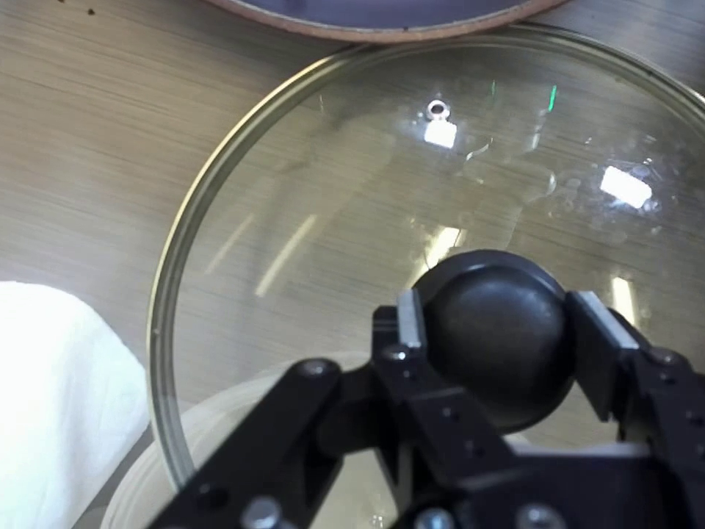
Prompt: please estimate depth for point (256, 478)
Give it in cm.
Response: 8.9 centimetres

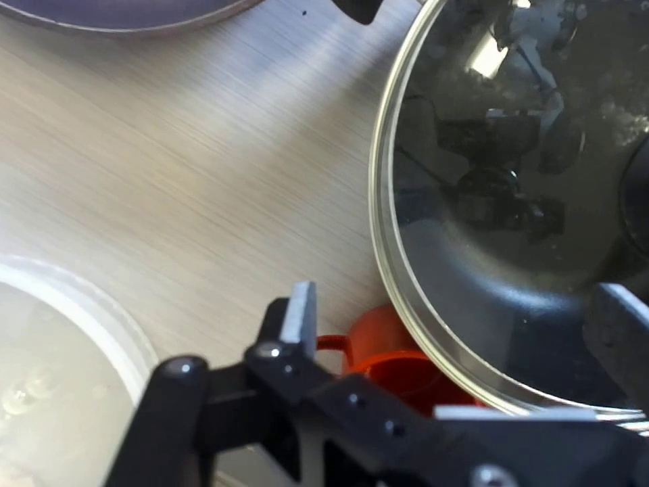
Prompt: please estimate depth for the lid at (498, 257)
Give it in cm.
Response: 32.6 centimetres

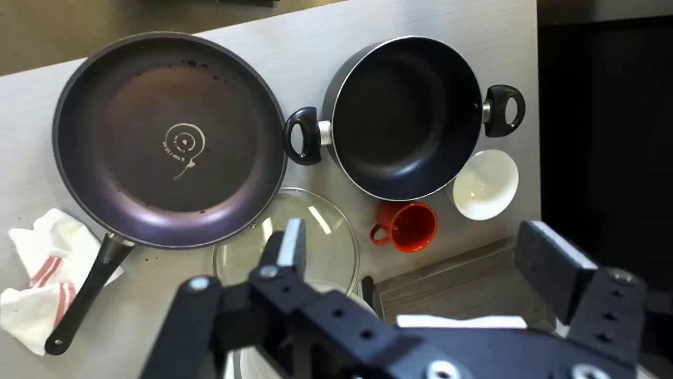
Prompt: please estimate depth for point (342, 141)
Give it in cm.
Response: 67.1 centimetres

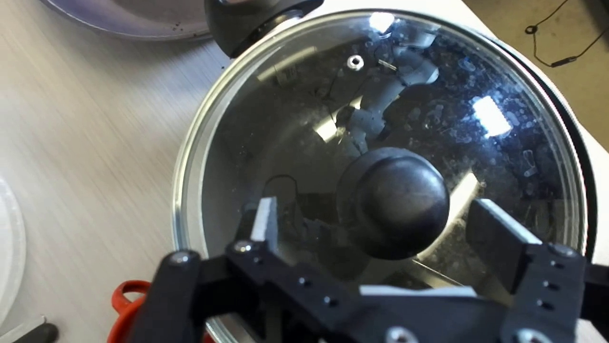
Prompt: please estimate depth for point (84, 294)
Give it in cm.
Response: 32.4 centimetres

